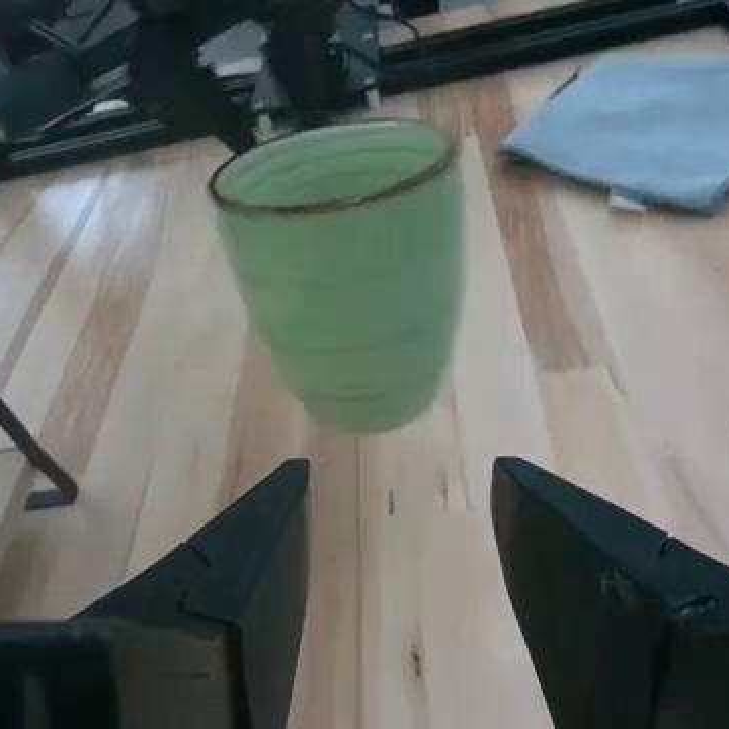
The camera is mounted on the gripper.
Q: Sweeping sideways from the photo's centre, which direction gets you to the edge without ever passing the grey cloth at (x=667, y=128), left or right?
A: left
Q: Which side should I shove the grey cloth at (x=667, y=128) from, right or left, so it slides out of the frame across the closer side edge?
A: left
